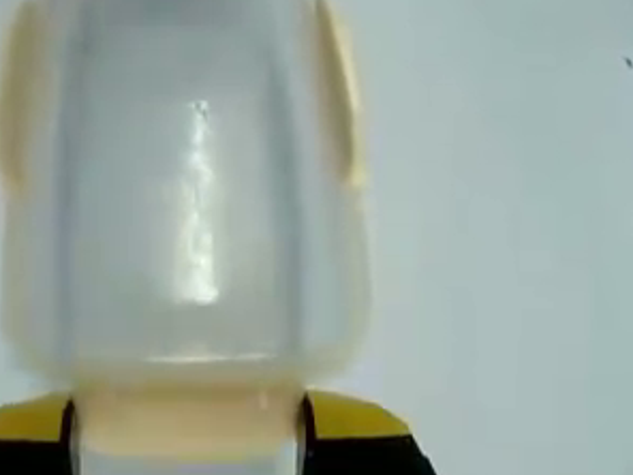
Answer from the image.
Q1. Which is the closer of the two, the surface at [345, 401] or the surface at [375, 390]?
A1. the surface at [345, 401]

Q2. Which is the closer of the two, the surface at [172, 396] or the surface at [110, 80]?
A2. the surface at [172, 396]

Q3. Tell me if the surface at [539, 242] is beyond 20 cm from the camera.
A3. yes

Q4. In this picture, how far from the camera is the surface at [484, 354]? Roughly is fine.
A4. 23 cm

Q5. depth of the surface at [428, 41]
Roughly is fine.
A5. 26 cm

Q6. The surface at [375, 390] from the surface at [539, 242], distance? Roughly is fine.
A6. 14 cm

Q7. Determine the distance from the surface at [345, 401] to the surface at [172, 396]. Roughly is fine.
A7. 5 cm

